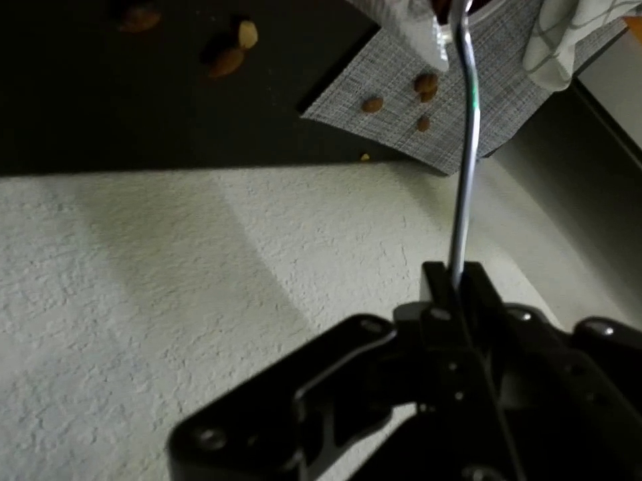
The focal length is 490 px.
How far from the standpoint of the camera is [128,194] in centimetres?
28.9

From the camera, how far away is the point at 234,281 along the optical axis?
0.292 meters

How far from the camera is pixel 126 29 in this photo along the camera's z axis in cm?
20.7

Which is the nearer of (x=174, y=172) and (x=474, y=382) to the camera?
(x=474, y=382)

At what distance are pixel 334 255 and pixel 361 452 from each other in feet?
0.798

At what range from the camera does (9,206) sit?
24.6 cm

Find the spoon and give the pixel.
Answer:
(473, 113)

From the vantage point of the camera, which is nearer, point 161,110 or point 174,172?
point 161,110

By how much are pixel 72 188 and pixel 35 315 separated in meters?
0.078

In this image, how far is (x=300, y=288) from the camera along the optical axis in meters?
0.317

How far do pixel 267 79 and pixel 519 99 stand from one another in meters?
0.322

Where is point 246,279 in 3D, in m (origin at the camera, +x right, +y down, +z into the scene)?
(-0.044, 0.023, 0.297)

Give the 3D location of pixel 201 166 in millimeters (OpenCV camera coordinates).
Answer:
(-77, -49, 327)

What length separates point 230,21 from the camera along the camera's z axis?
9.31 inches

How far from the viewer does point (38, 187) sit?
26.0 cm

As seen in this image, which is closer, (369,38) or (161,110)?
(161,110)

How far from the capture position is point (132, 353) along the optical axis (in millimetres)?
234

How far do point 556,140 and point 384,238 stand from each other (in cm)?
63.9
